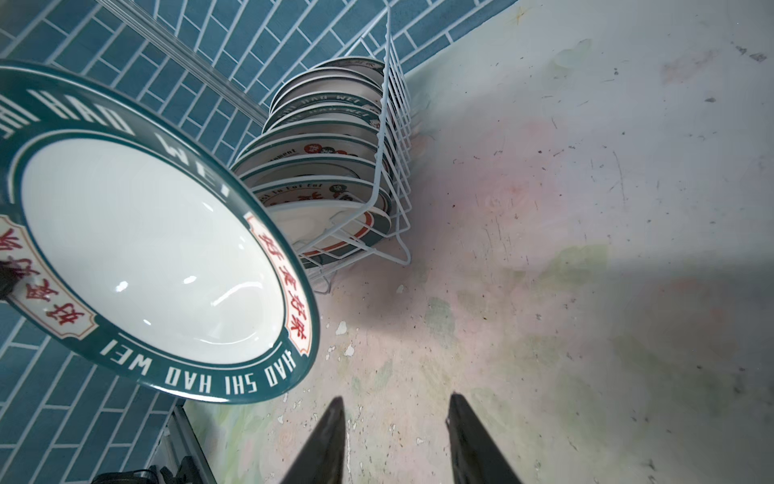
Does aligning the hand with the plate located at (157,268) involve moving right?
no
